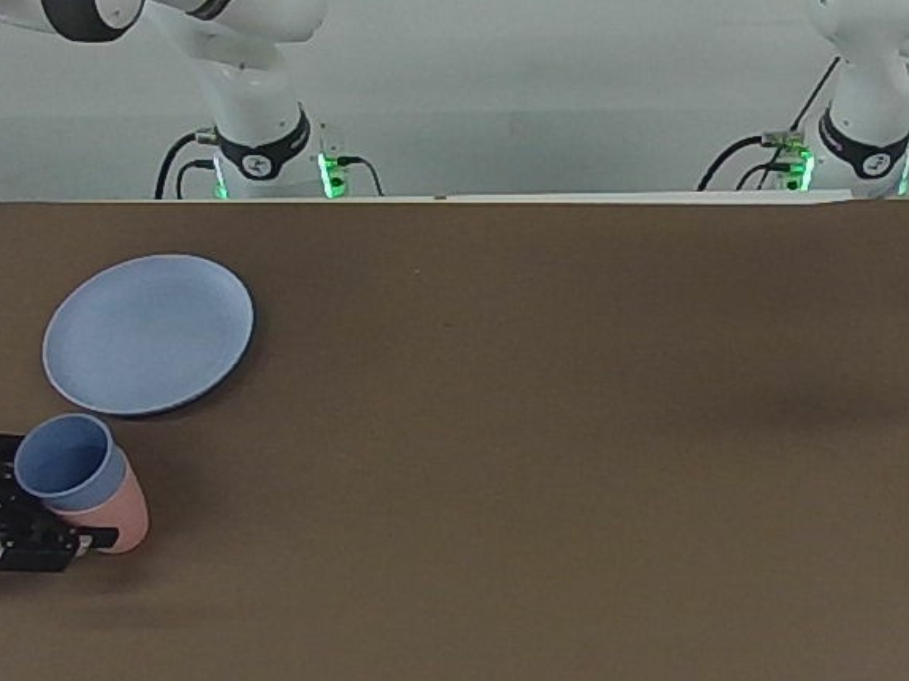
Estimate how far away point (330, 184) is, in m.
1.371
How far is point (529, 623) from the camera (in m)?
0.920
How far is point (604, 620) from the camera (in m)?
0.922
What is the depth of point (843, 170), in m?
1.337
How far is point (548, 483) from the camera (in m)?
1.009
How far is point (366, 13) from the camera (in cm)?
169.8
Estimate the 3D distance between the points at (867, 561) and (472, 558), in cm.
39.1
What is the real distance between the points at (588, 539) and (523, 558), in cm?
6.7
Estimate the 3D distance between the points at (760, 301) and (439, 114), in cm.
97.7
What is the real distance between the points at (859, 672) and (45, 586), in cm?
77.3
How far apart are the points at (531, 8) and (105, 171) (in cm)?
93.0
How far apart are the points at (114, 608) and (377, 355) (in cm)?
37.3
